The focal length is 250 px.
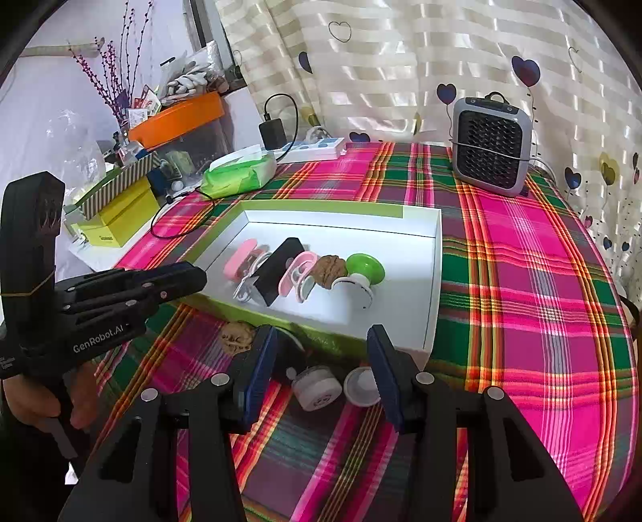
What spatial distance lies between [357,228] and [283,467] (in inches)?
9.17

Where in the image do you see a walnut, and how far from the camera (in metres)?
(330, 270), 0.201 metres

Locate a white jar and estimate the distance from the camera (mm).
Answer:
[316, 387], 131 mm

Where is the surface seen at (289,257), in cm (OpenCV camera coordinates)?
(-2.8, -1.1, 22.2)

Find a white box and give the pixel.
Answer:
(435, 281)

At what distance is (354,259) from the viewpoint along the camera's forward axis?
0.637 ft

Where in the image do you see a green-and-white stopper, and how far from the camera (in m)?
(361,277), 0.180 m

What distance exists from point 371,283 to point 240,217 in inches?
7.86

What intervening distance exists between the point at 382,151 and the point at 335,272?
35.8 cm

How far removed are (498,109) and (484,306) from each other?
25.5cm

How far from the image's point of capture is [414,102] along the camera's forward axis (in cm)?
38.8

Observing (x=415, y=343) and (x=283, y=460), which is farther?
(x=415, y=343)

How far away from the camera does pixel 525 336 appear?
13.9 cm

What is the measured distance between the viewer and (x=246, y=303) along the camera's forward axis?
222 millimetres

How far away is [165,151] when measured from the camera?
0.487 m

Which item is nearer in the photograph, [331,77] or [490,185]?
[490,185]

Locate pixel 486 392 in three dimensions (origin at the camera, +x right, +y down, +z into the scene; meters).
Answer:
(0.057, 0.042, 0.063)

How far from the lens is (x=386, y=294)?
0.198 metres

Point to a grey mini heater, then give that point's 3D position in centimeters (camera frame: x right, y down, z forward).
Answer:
[491,152], at (23.2, -15.7, 24.6)

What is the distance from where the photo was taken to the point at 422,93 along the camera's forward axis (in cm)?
35.5

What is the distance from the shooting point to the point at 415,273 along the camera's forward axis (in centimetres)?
20.7

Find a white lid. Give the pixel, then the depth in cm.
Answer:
(361, 386), 13.7 cm
